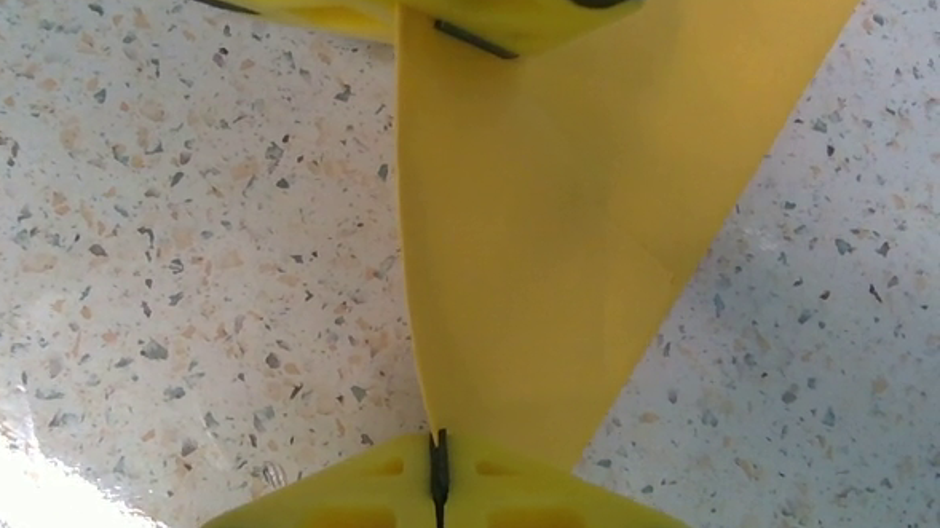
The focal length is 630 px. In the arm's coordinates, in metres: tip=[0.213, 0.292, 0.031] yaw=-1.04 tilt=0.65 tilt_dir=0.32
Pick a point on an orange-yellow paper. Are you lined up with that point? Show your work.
Orange-yellow paper: at (573, 176)
Going straight down, the gripper lands at: (421, 447)
Gap right in the image ≈ 0.030 m
Gap up in the image ≈ 0.051 m
Image right, in the arm's axes = (cos(yaw), sin(yaw)) = (cos(-1.04), sin(-1.04)) = (0.506, -0.862)
Image up, in the arm's axes = (-sin(yaw), cos(yaw)) = (0.862, 0.506)
Move = gap right × image right + gap up × image up = 0.030 × (0.506, -0.862) + 0.051 × (0.862, 0.506) = (0.059, 0.000) m
Target = tip + move = (0.213, 0.292) + (0.059, 0.000) = (0.272, 0.292) m
Distance to move = √(0.059² + 0.000²) = 0.059 m
Lined up (within 0.02 m)? 0.059 ≥ 0.02, so no
